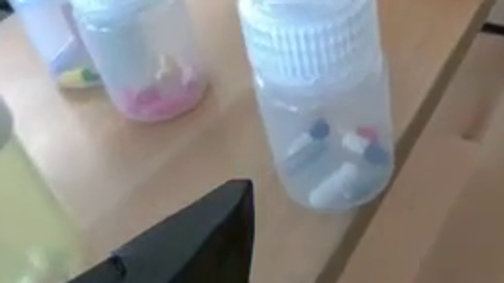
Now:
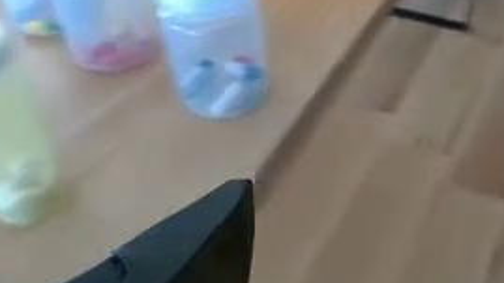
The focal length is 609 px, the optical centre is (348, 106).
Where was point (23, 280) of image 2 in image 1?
out of view
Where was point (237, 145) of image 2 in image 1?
[304, 215]
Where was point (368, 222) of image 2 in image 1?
[457, 271]
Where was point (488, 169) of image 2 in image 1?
out of view
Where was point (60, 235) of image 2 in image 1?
out of view
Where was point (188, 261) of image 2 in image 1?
on the gripper
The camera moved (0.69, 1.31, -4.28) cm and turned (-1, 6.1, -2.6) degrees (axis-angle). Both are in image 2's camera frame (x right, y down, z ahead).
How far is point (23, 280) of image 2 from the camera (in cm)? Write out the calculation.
Match in image 1: out of view, so can't triangulate
Depth ~ 17.2 cm
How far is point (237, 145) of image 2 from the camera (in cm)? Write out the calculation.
Match in image 1: (304, 215)
Lens distortion: small
Without the rotation = (304, 215) rotated by (1, -6.1, 2.6) degrees = (234, 202)
Parallax in y = 202 - 145 = 57 px
Pixels from centre = 202 - 106 = 96 px
Depth = (focal length * move down - pixels from centre * move ahead) / parallax = (609 * 1.31 - 96 * (-4.28)) / 57 = (797.79 - (-410.88)) / 57 = 1208.67 / 57 = 21.2 cm
